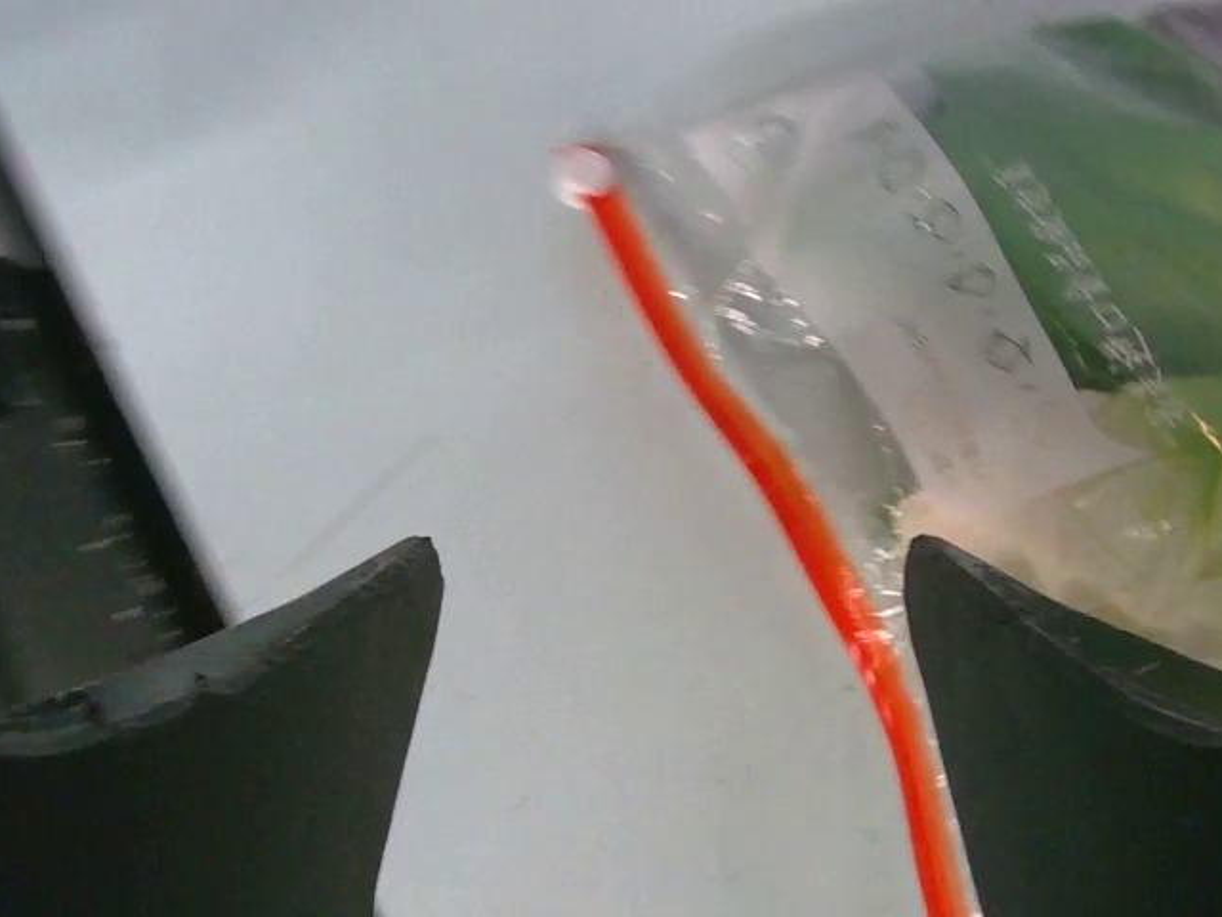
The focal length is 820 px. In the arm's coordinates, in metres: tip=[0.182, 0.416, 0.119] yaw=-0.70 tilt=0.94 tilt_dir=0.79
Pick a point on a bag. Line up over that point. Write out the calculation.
Bag: pixel (1047, 268)
Spot straight below the gripper: (638, 534)
Error right in the image: about 0.089 m
Error up in the image: about 0.063 m
Image right, in the arm's axes = (cos(yaw), sin(yaw)) = (cos(-0.70), sin(-0.70)) = (0.765, -0.644)
Image up, in the arm's axes = (-sin(yaw), cos(yaw)) = (0.644, 0.765)
Move = error right * image right + error up * image up = 0.089 * (0.765, -0.644) + 0.063 * (0.644, 0.765) = (0.109, -0.009) m
New position = tip + move = (0.182, 0.416) + (0.109, -0.009) = (0.291, 0.407) m
Distance to move = sqrt(0.109^2 + (-0.009)^2) = 0.109 m
Lined up already (within 0.02 m)? 0.109 >= 0.02, so no
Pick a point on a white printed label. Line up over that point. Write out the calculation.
White printed label: pixel (833, 172)
Spot straight below the gripper: (638, 534)
Error right in the image: about 0.048 m
Error up in the image: about 0.095 m
Image right, in the arm's axes = (cos(yaw), sin(yaw)) = (cos(-0.70), sin(-0.70)) = (0.765, -0.644)
Image up, in the arm's axes = (-sin(yaw), cos(yaw)) = (0.644, 0.765)
Move = error right * image right + error up * image up = 0.048 * (0.765, -0.644) + 0.095 * (0.644, 0.765) = (0.098, 0.042) m
New position = tip + move = (0.182, 0.416) + (0.098, 0.042) = (0.280, 0.458) m
Distance to move = sqrt(0.098^2 + 0.042^2) = 0.107 m
Lined up already (within 0.02 m)? 0.107 >= 0.02, so no
